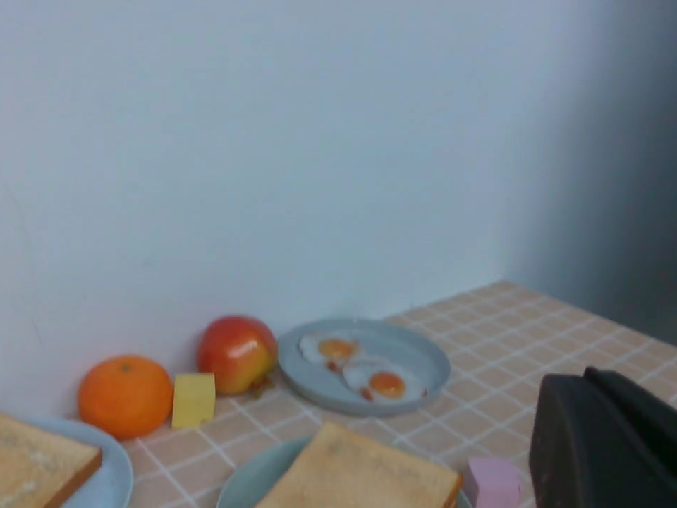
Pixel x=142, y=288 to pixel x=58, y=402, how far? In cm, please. 12.3 cm
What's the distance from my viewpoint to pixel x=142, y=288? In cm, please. 57.9 cm
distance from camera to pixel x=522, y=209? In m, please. 0.963 m
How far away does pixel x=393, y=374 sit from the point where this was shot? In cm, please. 66.1 cm
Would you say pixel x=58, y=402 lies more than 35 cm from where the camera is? yep
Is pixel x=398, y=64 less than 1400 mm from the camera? yep
